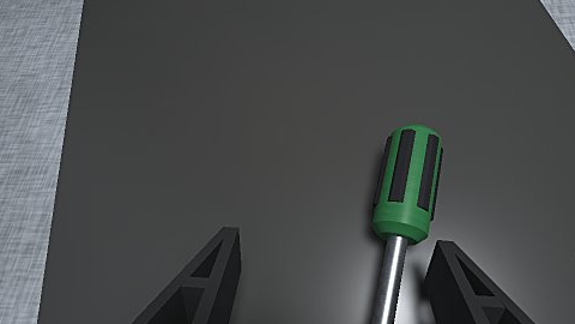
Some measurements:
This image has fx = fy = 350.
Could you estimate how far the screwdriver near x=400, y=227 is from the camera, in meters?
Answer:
Roughly 0.115 m.
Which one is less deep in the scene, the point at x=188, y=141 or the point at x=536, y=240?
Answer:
The point at x=536, y=240.
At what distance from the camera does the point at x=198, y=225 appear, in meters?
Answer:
Roughly 0.148 m.
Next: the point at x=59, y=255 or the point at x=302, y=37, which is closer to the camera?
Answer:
The point at x=59, y=255.
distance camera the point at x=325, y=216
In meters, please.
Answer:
Roughly 0.141 m.
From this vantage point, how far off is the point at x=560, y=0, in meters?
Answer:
Roughly 0.172 m.
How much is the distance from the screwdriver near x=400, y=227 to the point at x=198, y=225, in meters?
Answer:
Roughly 0.082 m.
